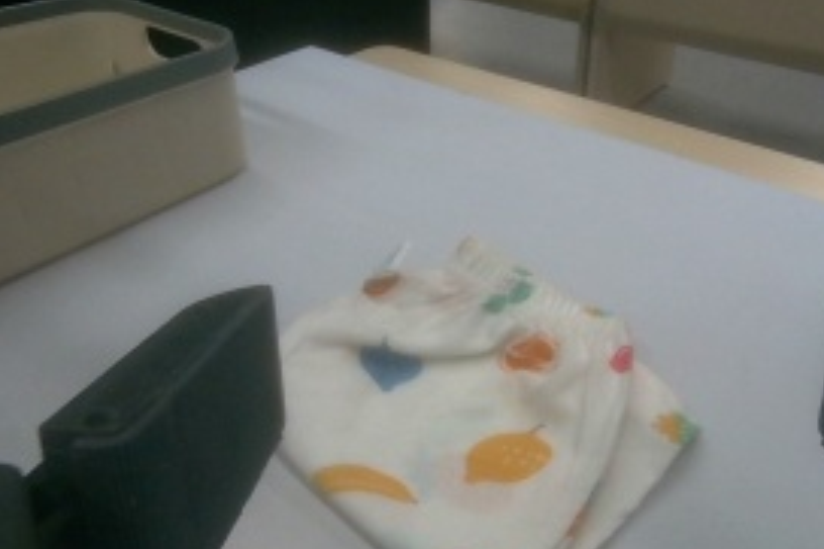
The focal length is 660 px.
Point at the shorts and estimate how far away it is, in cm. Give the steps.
Location: (486, 435)
Edge pixels: (360, 532), (567, 299)
Size in pixels = √((567 − 360)² + (532 − 299)²) = 312 px
True size ≈ 13.5 cm
Depth = focal length × true size ÷ size in pixels = 660 × 13.5 ÷ 312 = 28.6 cm
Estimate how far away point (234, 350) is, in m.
0.078
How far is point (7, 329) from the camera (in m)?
0.326
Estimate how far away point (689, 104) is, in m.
2.229
